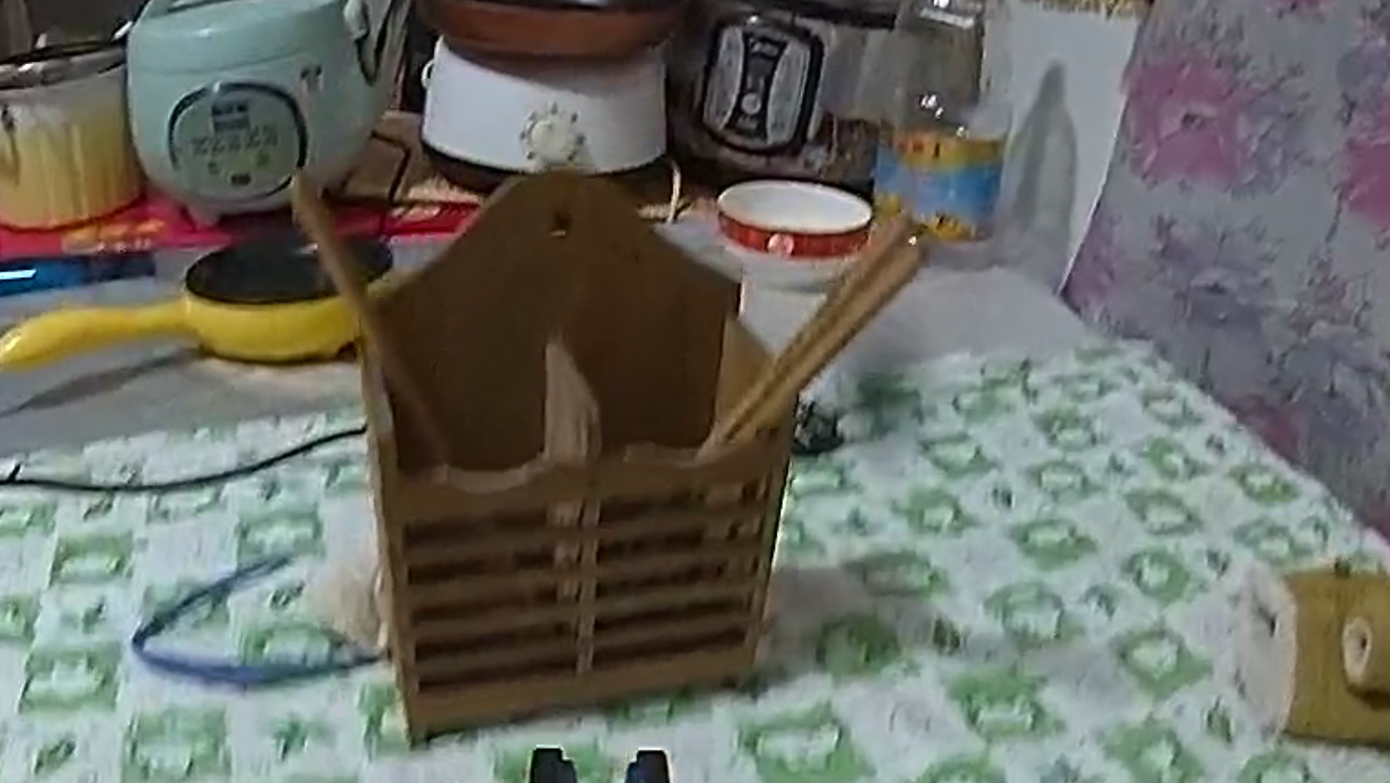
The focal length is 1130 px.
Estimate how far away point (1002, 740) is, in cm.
42.4
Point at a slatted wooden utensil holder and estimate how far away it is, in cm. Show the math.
Pixel: (579, 557)
Edges: (553, 175), (610, 700)
Apparent size = √((610 − 553)² + (700 − 175)²) = 528 px
True size ≈ 19.9 cm
Depth = focal length × true size ÷ apparent size = 1130 × 19.9 ÷ 528 = 42.6 cm
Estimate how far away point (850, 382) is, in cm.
68.6
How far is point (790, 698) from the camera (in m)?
0.448
